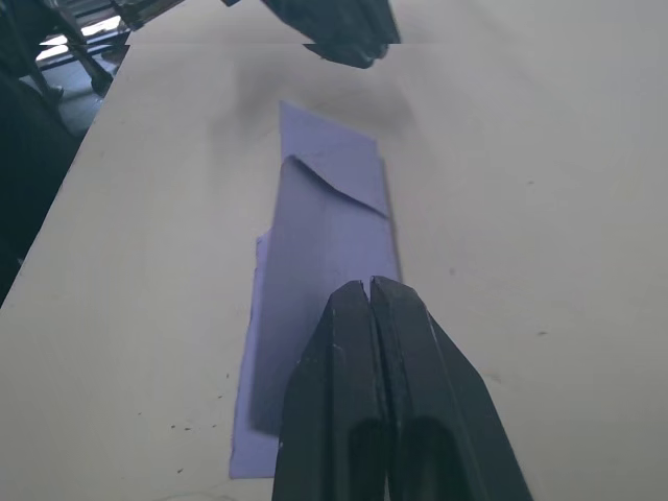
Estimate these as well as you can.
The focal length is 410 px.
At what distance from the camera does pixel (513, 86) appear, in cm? Approximately 16.7 cm.
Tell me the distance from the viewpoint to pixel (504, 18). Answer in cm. 19.7 cm or so.
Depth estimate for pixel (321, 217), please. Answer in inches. 5.3 in.
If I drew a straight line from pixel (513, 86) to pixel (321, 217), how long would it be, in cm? My estimate is 10.1 cm.
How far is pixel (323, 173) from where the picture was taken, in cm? Maybe 14.9 cm.
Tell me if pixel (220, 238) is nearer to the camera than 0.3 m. yes
